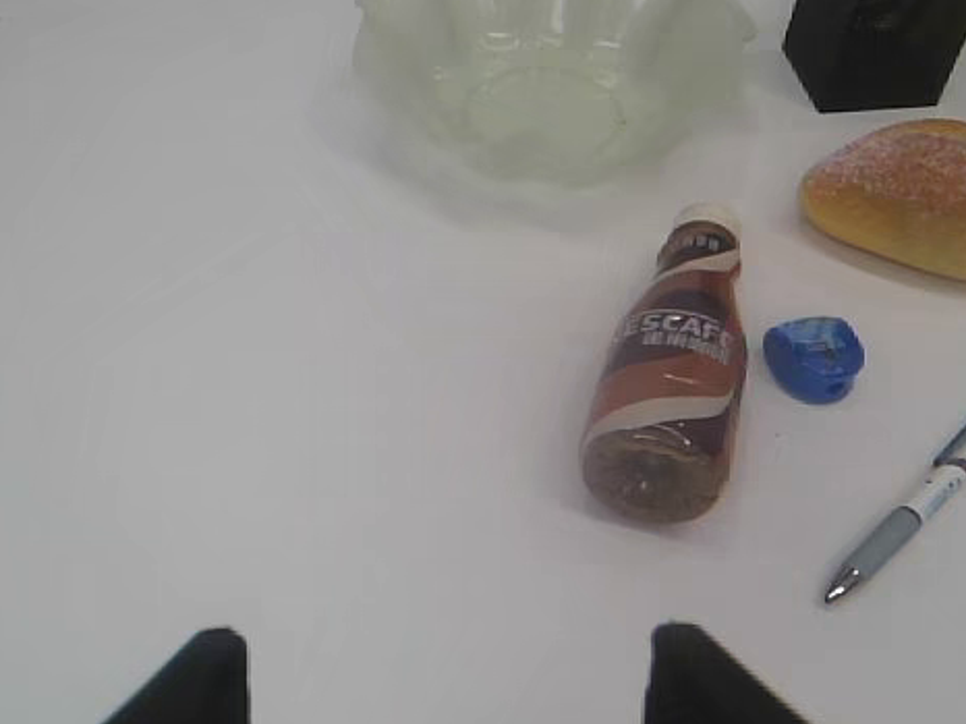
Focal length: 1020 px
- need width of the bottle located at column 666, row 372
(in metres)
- about 0.054 metres
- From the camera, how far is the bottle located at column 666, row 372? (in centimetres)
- about 39.2 centimetres
